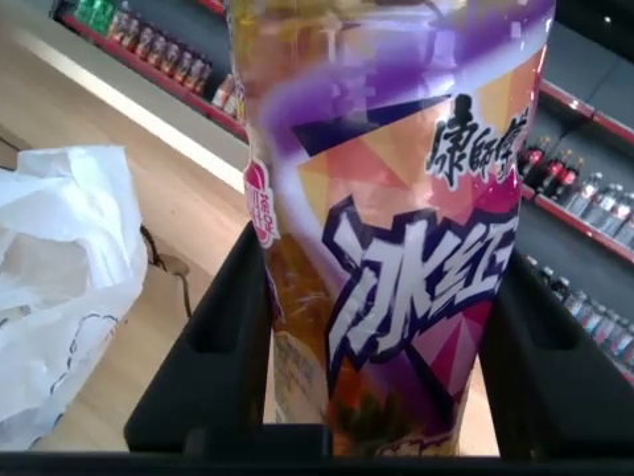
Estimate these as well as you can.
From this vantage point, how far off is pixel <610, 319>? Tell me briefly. 171.4cm, roughly.
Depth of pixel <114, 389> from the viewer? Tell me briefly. Depth: 35.2cm.
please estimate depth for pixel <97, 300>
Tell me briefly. Somewhere near 30.4cm.
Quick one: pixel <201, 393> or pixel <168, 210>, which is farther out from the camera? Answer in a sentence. My answer is pixel <168, 210>.
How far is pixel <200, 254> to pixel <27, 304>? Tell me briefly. ~24.0cm
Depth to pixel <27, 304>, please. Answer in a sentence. It's roughly 36.5cm from the lens.
